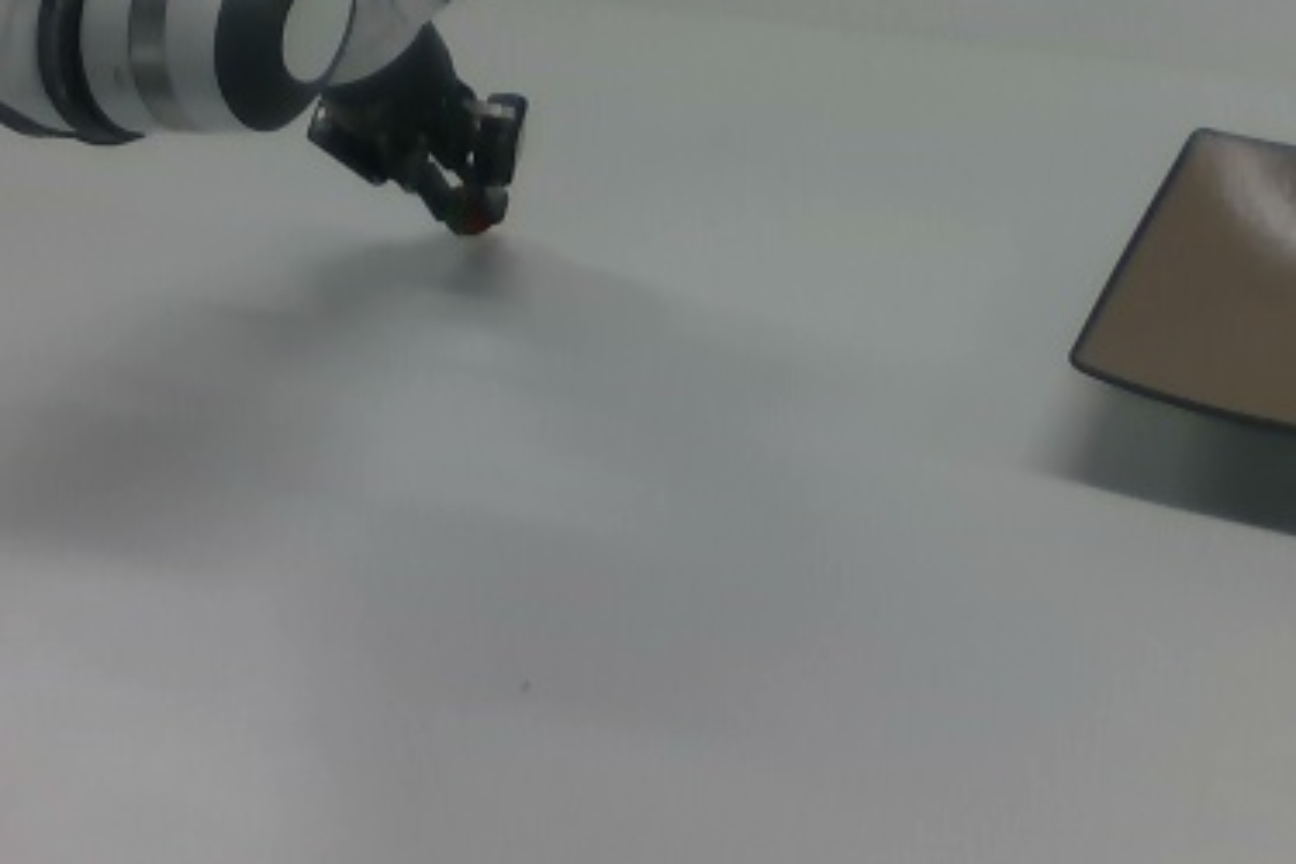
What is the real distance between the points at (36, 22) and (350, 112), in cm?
20.2
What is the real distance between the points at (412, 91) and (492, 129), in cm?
6.5
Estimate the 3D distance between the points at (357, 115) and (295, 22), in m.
0.17
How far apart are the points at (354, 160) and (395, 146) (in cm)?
4.3
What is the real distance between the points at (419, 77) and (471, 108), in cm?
4.9
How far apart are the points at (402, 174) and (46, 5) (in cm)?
29.2
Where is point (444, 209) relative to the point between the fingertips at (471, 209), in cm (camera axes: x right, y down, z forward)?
-1.7, 0.0, 0.0
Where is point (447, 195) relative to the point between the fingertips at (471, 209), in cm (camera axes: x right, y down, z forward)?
-1.5, -0.8, 0.5
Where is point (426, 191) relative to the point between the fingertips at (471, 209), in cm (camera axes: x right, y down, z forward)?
-2.5, -1.1, -2.1
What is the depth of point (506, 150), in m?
1.20
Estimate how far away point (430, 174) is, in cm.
126.6
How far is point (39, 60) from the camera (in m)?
1.00
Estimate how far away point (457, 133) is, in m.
1.20
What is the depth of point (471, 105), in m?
1.19
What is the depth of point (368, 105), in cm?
114.3
